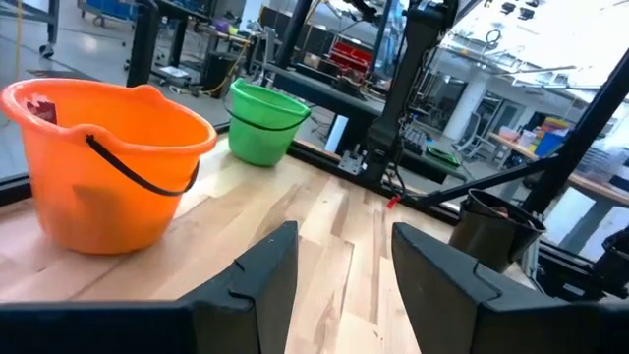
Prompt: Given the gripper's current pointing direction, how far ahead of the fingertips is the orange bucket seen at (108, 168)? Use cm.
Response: About 13.5 cm

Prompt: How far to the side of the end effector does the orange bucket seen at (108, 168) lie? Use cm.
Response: Left 17.2 cm

